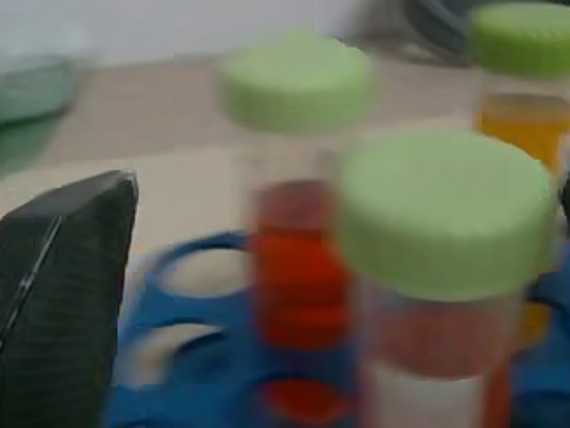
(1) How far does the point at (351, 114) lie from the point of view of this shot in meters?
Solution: The z-distance from the camera to the point at (351, 114) is 0.162 m.
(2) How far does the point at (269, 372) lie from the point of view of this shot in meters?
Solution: The z-distance from the camera to the point at (269, 372) is 0.187 m.
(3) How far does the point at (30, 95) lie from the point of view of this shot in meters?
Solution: The z-distance from the camera to the point at (30, 95) is 0.500 m.
